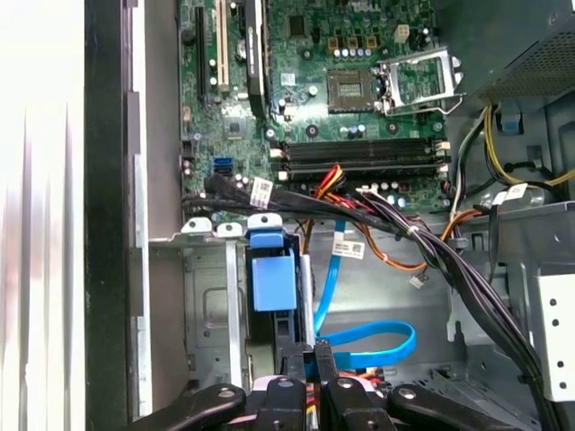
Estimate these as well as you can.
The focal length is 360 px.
Query: Give a pixel on a silver cage, and its distance along the optical axis in mm.
Result: 211,306, 325 mm
